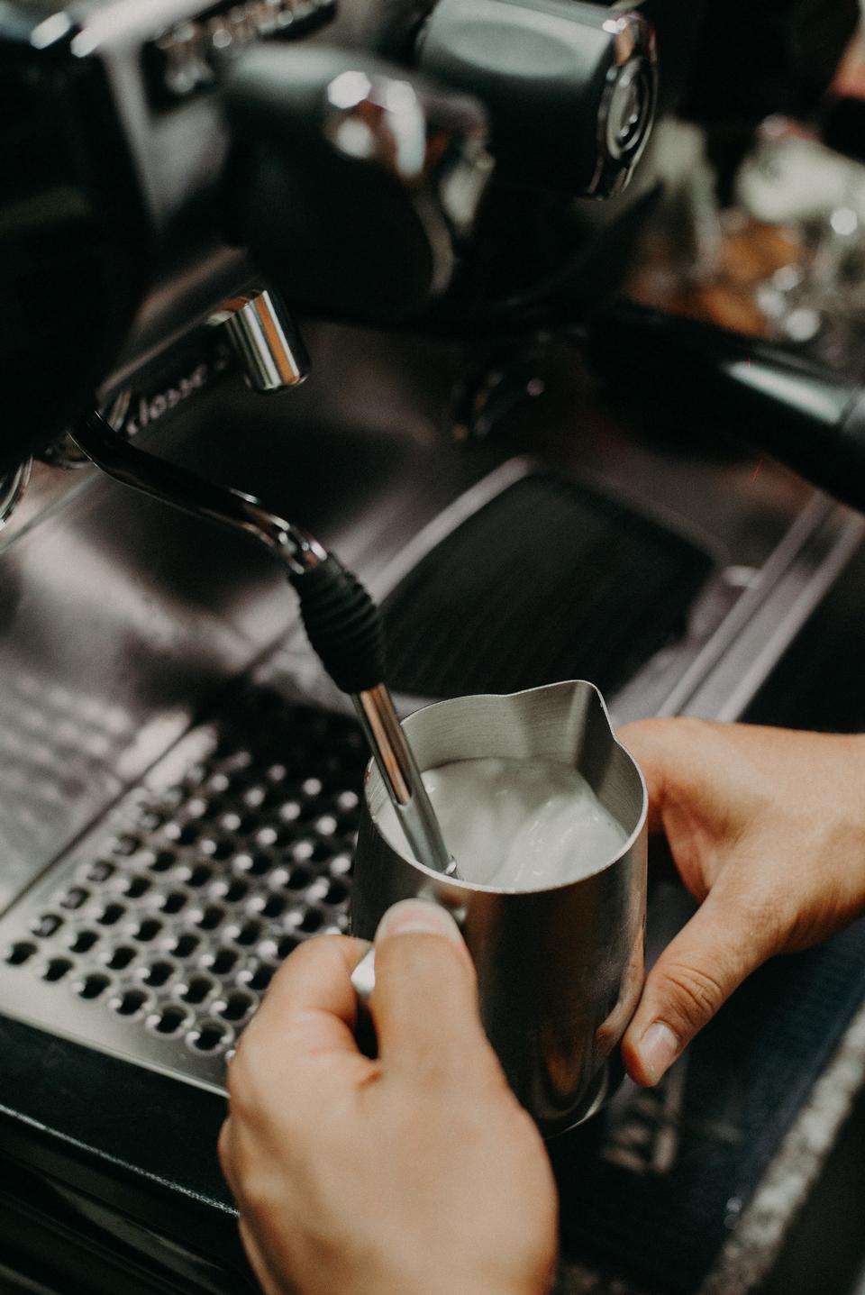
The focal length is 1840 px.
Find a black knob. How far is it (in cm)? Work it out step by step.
Position in the image: (351, 177)
Opposite edges: (252, 50), (437, 294)
Apparent size = sqrt((437 - 252)^2 + (294 - 50)^2) = 306 px
True size ≈ 8.4 cm
Distance from the camera = focal length * true size / apparent size = 1840 * 8.4 / 306 = 50.5 cm
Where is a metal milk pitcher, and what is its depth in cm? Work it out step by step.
Position in the image: (533, 933)
Opposite edges: (495, 696), (577, 1123)
Apparent size = sqrt((577 - 495)^2 + (1123 - 696)^2) = 435 px
True size ≈ 13.6 cm
Distance from the camera = focal length * true size / apparent size = 1840 * 13.6 / 435 = 57.5 cm
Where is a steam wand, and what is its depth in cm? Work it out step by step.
Position in the image: (319, 611)
Opposite edges: (121, 397), (455, 871)
Apparent size = sqrt((455 - 121)^2 + (871 - 397)^2) = 580 px
True size ≈ 17.6 cm
Distance from the camera = focal length * true size / apparent size = 1840 * 17.6 / 580 = 55.8 cm
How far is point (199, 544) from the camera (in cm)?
80.8
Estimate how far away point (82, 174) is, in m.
0.481
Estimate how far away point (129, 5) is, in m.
0.483
